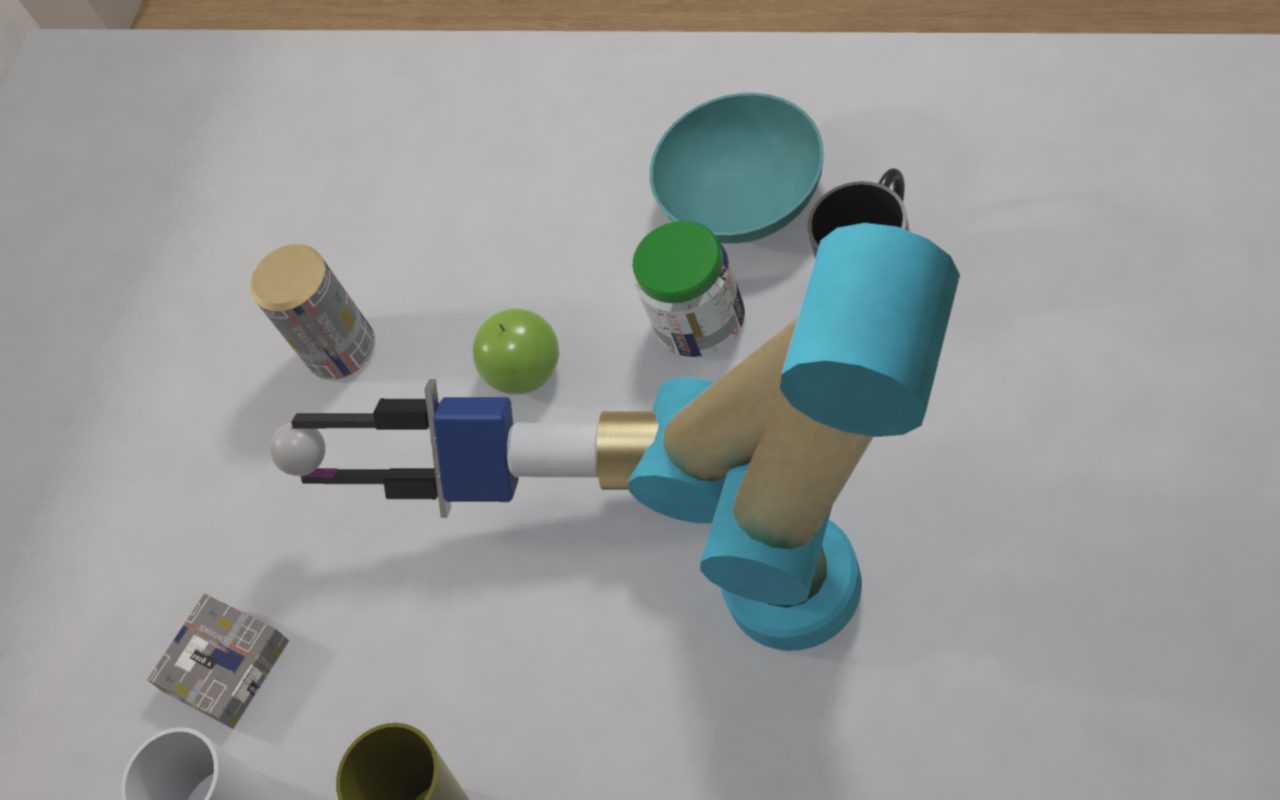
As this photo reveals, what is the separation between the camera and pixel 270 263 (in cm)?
137.8

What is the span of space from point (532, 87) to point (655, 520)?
0.485m

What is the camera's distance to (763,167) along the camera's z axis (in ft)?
4.770

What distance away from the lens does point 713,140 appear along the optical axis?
1.461 metres

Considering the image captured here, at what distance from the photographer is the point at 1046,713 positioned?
3.812 feet

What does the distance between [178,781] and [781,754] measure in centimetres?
46.1

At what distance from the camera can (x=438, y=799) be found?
3.744 ft

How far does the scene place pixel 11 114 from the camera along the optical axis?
1729 mm

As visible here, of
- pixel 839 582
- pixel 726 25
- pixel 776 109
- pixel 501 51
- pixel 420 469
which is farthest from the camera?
pixel 726 25

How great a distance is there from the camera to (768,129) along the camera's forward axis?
145.0 centimetres

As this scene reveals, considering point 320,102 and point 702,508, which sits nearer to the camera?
point 702,508

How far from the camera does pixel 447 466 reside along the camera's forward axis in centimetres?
127.8

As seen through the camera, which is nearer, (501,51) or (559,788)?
(559,788)

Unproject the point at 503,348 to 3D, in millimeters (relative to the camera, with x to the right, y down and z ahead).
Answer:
(-111, -42, 1349)

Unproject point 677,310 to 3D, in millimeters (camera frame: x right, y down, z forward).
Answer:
(30, -71, 1312)

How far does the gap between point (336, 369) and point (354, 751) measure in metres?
0.393

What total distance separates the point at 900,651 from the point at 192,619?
566 millimetres
